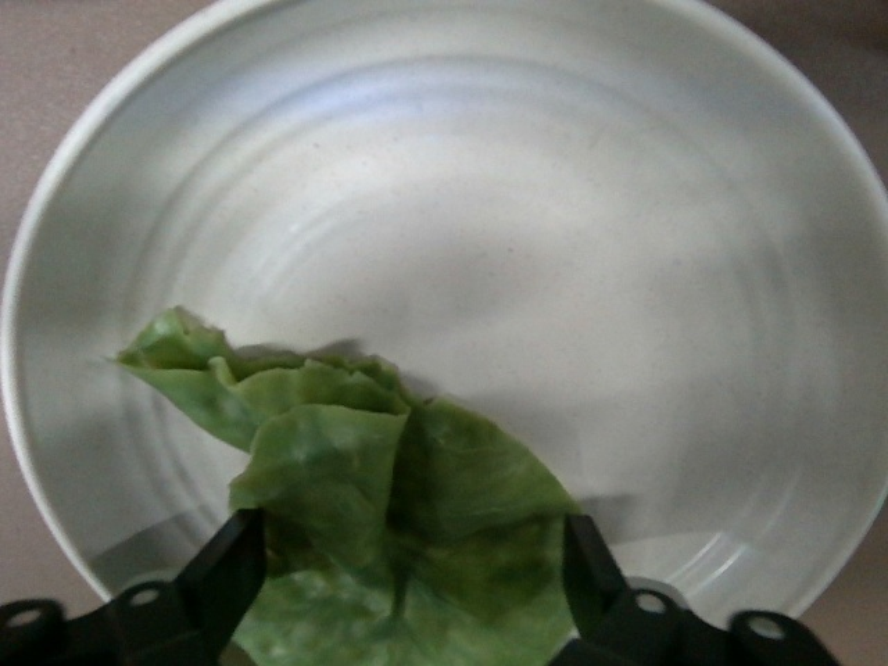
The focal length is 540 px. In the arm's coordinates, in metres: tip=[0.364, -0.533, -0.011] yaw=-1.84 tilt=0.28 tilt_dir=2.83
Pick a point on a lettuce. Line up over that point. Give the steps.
Lettuce: at (414, 516)
Where the gripper would land: (414, 542)
Error right in the image ≈ 0.002 m
Error up in the image ≈ 0.023 m
Image right, in the arm's axes = (cos(yaw), sin(yaw)) = (cos(-1.84), sin(-1.84)) = (-0.266, -0.964)
Image up, in the arm's axes = (-sin(yaw), cos(yaw)) = (0.964, -0.266)
Move = error right × image right + error up × image up = 0.002 × (-0.266, -0.964) + 0.023 × (0.964, -0.266) = (0.022, -0.008) m
Target = tip + move = (0.364, -0.533) + (0.022, -0.008) = (0.386, -0.541) m
Length of the move = √(0.022² + (-0.008)²) = 0.023 m
Already lined up (within 0.02 m)? 0.023 ≥ 0.02, so no
